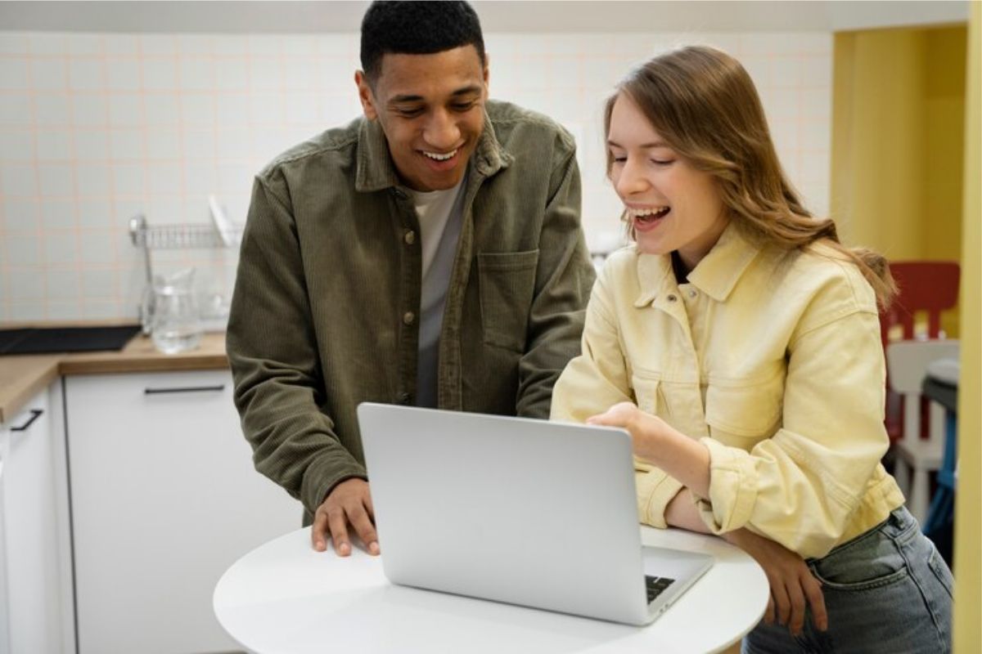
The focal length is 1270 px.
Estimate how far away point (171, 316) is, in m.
3.412
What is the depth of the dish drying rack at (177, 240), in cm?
361.9
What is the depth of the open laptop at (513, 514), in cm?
124.6
